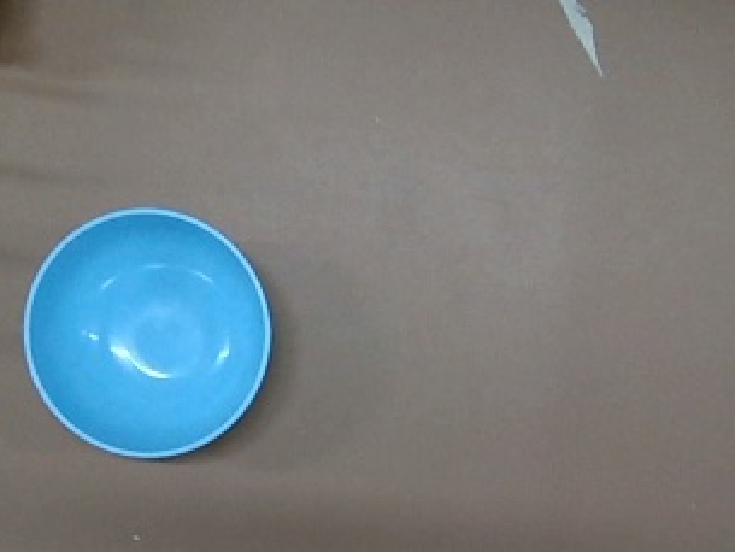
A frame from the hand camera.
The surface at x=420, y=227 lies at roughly 55.7 centimeters from the camera.
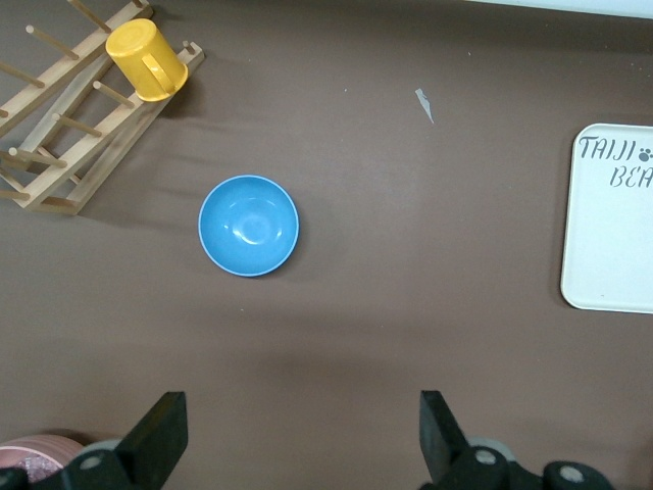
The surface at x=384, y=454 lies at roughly 58.4 centimeters from the camera.
